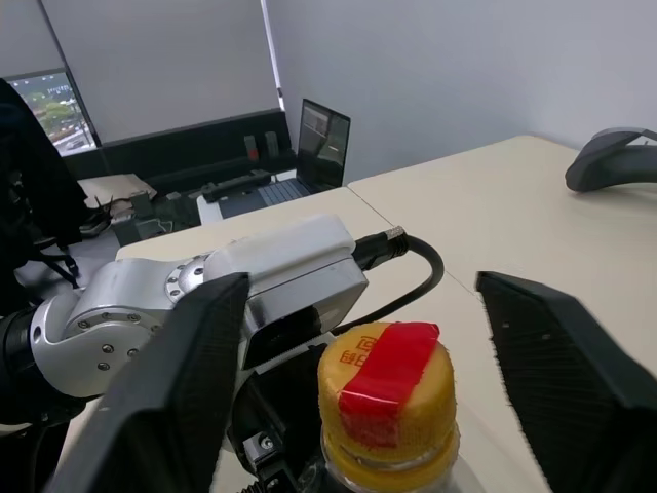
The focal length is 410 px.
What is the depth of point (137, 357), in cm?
6.8
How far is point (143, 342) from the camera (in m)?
0.20
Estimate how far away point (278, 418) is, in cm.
14.0
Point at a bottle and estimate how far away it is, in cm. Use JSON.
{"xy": [391, 437], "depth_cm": 7.9}
